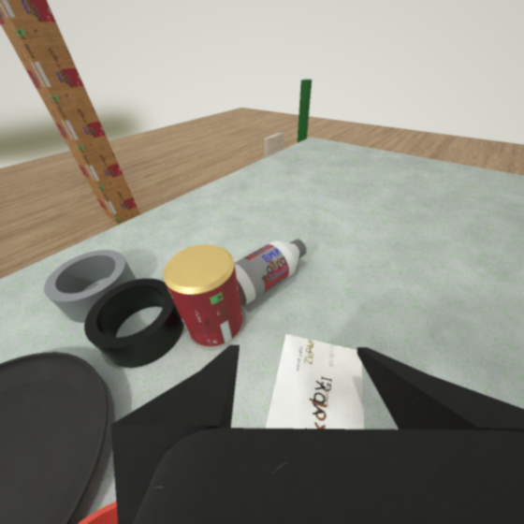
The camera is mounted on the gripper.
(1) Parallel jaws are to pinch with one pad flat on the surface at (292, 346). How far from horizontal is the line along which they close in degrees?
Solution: Approximately 90°.
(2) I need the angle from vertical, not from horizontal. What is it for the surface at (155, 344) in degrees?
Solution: Approximately 0°.
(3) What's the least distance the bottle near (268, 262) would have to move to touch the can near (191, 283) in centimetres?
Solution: Approximately 0.6 centimeters.
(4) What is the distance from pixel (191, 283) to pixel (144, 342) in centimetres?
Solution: Approximately 9.6 centimeters.
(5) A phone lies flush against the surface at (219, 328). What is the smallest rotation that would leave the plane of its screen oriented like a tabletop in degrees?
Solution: Approximately 90°.
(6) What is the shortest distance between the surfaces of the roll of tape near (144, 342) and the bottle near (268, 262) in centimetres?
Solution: Approximately 7.0 centimeters.
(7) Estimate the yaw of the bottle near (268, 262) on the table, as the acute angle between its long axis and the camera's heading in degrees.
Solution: Approximately 52°.
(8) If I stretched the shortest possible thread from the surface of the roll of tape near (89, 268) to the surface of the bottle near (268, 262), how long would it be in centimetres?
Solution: Approximately 13.9 centimeters.
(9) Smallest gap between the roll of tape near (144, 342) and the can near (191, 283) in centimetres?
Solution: Approximately 0.6 centimeters.
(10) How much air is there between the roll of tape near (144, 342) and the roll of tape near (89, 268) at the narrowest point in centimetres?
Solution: Approximately 0.9 centimeters.
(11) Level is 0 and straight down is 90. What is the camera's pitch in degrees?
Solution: Approximately 43°.
